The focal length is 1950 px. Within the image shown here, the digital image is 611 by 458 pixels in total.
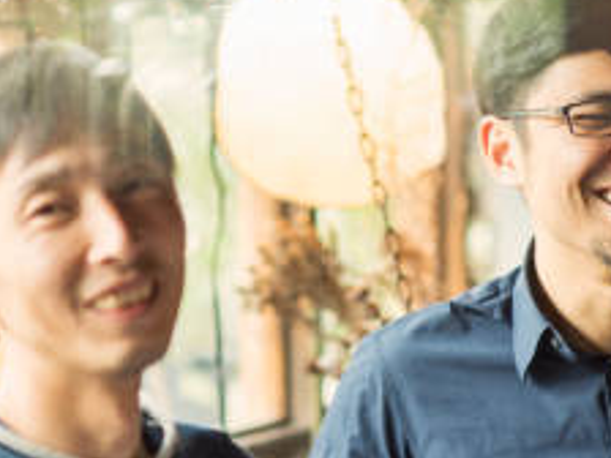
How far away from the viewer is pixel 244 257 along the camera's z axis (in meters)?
1.59

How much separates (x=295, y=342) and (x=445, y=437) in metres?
0.19

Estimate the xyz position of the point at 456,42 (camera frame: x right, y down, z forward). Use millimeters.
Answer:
(132, -162, 1702)

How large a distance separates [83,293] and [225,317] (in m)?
0.49

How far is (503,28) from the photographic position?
5.16ft

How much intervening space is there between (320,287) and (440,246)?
0.16 m

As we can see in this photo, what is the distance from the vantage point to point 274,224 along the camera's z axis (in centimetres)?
162

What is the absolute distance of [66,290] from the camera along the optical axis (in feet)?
3.51

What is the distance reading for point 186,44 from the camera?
1.41 meters

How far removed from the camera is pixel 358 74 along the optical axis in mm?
1701

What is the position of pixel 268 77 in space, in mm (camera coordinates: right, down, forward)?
(-30, -122, 1579)

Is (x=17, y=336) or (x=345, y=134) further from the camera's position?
(x=345, y=134)

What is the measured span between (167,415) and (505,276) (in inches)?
17.3

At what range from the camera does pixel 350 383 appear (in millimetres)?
1554

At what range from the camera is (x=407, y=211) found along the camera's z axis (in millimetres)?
1786

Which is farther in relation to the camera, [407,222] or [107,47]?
[407,222]

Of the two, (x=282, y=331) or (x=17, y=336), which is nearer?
(x=17, y=336)

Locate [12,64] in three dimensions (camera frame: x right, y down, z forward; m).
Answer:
(-0.17, -0.09, 1.11)

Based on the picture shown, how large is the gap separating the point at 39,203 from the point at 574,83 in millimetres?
539

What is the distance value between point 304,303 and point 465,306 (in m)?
0.17

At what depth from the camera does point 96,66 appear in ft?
3.84
